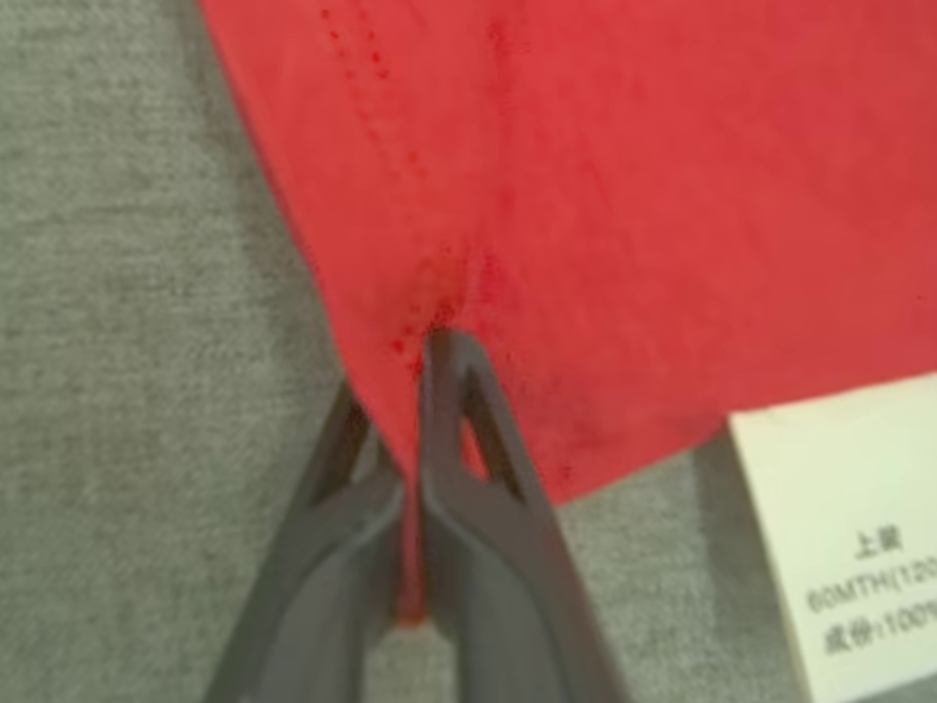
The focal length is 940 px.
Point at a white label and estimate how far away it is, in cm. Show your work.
Location: (858, 459)
Edge pixels: (840, 396), (918, 678)
Size in pixels = √((918 − 840)² + (678 − 396)²) = 293 px
Physical size ≈ 3.0 cm
Depth = focal length × physical size / size in pixels = 940 × 3.0 / 293 = 9.6 cm
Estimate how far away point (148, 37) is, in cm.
9.8
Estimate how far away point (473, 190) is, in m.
0.101
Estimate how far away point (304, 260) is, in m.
0.097
